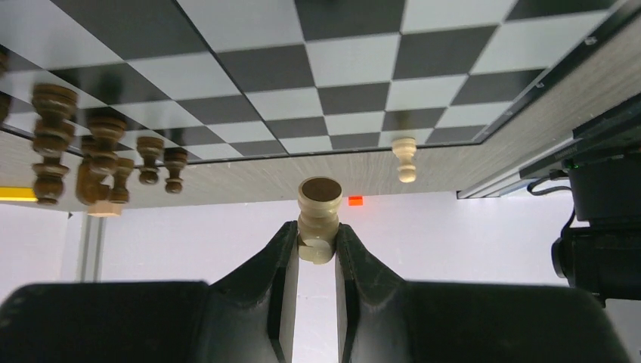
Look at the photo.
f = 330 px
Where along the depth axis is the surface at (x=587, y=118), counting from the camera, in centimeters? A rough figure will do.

24 cm.

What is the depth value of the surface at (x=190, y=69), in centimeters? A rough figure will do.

12 cm.

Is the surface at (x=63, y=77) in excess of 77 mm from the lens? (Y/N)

Y.

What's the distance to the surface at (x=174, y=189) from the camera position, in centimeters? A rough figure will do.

22 cm.

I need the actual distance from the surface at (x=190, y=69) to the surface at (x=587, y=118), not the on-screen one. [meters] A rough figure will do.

0.27 m.

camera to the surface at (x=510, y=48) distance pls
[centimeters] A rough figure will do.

12 cm.

